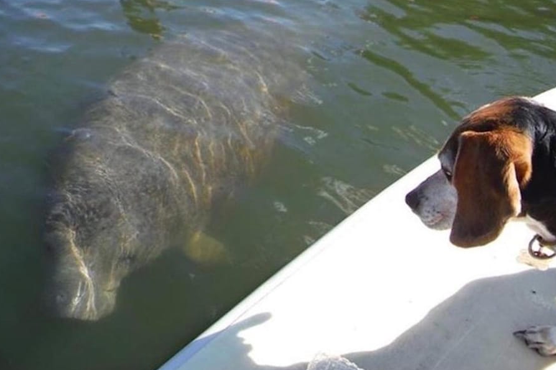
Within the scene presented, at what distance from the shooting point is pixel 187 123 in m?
5.35

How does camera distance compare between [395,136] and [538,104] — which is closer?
[538,104]

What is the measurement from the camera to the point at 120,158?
490cm

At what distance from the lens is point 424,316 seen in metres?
3.38

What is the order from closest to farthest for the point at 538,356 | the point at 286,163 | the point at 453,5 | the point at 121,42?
the point at 538,356 < the point at 286,163 < the point at 121,42 < the point at 453,5

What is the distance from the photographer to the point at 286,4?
7.84 metres

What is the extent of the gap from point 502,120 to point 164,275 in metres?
2.63

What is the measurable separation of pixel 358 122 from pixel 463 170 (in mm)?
3476

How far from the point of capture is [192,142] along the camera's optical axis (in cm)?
522

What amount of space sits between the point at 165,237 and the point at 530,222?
8.51ft

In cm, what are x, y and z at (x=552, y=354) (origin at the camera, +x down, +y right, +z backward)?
(77, 124, -320)

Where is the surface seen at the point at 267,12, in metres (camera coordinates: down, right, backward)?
(-1.85, -0.12, -7.57)

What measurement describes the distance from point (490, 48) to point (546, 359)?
4705 millimetres

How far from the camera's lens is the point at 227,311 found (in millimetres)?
4379

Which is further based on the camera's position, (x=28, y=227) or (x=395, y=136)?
(x=395, y=136)

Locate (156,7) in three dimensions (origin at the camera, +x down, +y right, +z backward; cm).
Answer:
(-193, -132, -762)

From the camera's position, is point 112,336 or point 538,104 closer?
point 538,104

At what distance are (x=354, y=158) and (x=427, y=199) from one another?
2638mm

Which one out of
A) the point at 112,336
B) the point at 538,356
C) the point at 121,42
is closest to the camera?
the point at 538,356

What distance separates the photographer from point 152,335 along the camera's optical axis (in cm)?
422

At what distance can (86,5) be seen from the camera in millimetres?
7495

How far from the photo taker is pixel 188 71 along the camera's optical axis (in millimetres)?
5905

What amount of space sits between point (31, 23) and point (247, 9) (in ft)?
7.30
